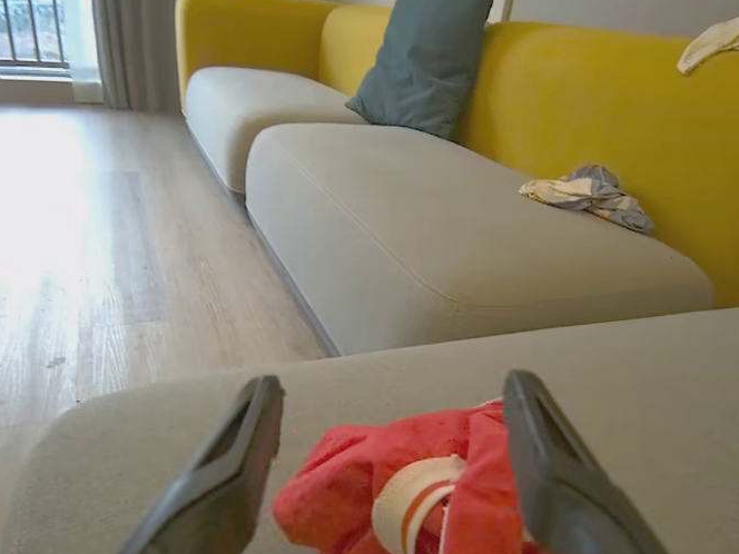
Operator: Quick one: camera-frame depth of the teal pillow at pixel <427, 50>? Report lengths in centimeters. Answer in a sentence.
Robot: Seen from the camera, the teal pillow at pixel <427, 50> lies at a depth of 156 cm.
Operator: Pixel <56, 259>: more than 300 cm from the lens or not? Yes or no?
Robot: no
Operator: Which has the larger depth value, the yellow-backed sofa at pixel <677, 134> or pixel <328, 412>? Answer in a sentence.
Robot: Of the two, the yellow-backed sofa at pixel <677, 134> and pixel <328, 412>, the farther is the yellow-backed sofa at pixel <677, 134>.
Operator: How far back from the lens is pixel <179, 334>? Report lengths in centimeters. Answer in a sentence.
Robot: The camera is separated from pixel <179, 334> by 119 cm.
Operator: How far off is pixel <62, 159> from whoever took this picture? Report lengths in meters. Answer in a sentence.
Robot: Pixel <62, 159> is at a depth of 2.23 m.
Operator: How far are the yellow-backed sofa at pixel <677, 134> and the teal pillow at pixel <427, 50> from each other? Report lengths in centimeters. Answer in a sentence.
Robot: Going straight from the yellow-backed sofa at pixel <677, 134> to the teal pillow at pixel <427, 50> covers 78 cm.
